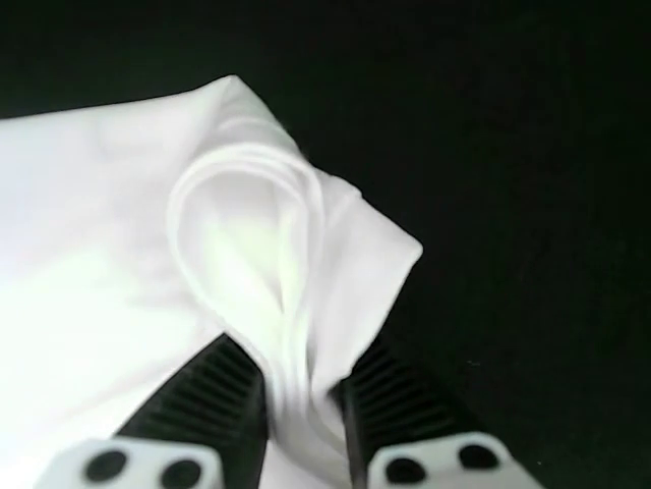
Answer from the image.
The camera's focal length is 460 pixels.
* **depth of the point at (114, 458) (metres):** 0.074
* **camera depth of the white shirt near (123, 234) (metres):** 0.109
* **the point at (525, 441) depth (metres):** 0.133
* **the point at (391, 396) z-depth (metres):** 0.092
